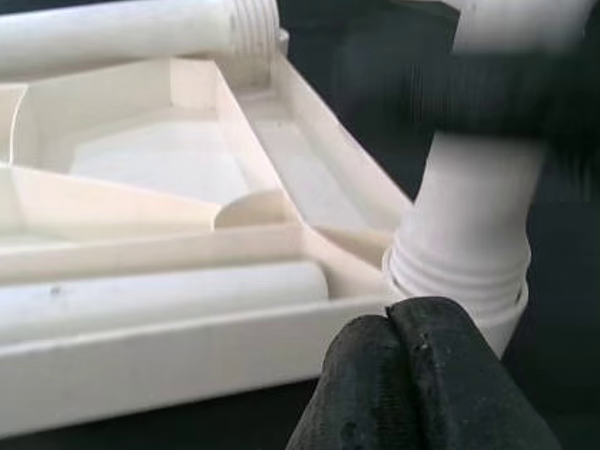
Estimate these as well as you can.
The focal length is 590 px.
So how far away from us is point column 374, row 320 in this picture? 8.6 cm
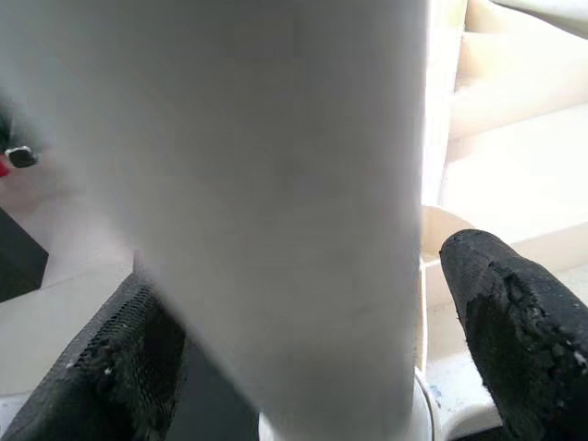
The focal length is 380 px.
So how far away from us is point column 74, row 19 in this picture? 4.0 cm
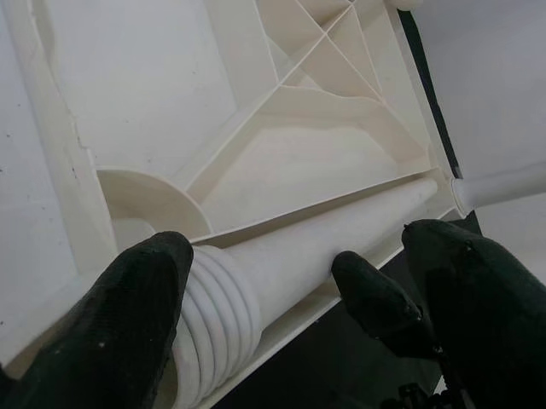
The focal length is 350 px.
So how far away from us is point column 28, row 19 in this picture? 11.8 cm
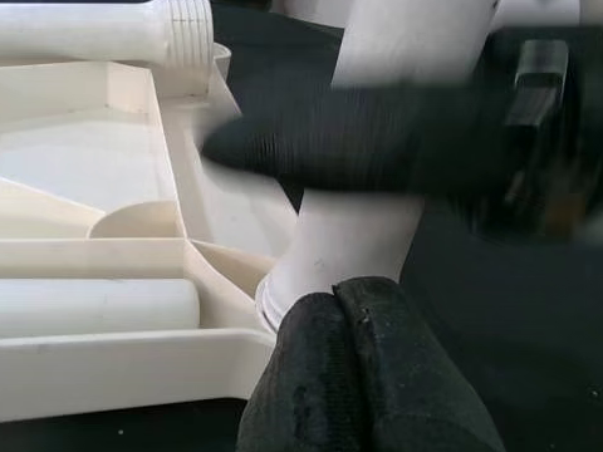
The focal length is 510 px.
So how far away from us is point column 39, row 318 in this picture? 14.5 cm
